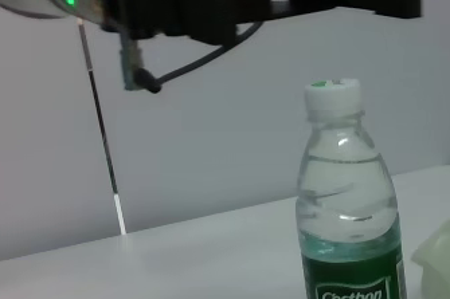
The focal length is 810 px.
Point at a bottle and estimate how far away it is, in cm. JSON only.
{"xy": [348, 221], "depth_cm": 45.0}
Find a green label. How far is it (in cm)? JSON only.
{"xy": [356, 298], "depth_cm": 45.9}
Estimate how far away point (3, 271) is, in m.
0.761
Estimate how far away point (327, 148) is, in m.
0.453
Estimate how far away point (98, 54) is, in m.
0.803
